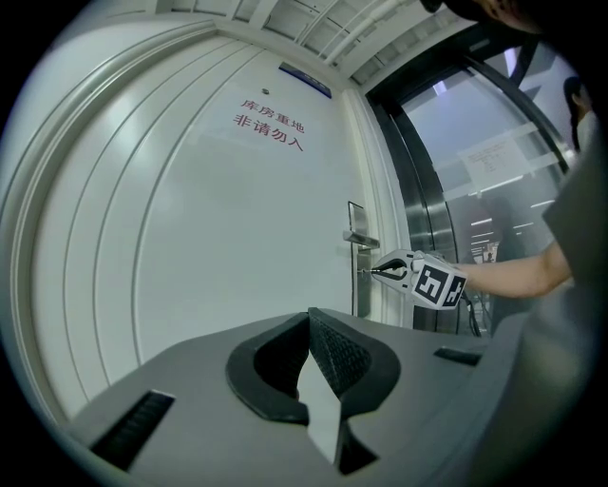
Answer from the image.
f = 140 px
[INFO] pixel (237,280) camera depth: 8.2 in
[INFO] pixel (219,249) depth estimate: 7.9 in
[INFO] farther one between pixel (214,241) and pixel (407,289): pixel (407,289)
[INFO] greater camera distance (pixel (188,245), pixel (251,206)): pixel (251,206)
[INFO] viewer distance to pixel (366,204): 17.4 in
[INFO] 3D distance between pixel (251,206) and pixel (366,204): 14.3 in
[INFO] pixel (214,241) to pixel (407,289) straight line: 14.3 in
